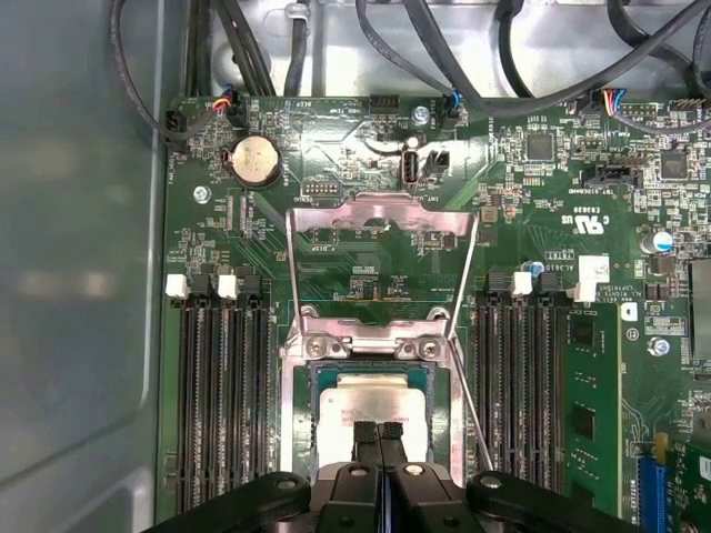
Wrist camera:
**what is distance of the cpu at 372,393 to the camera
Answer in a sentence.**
I'd estimate 0.174 meters.

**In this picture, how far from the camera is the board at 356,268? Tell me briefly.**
About 0.188 meters.

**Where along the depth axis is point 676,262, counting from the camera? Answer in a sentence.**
It's roughly 0.186 meters from the lens.

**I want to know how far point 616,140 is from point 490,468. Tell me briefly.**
Somewhere around 0.150 meters.

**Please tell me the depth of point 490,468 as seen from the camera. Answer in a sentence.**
I'd estimate 0.180 meters.

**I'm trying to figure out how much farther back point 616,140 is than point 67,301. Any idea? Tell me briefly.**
Approximately 0.059 meters.

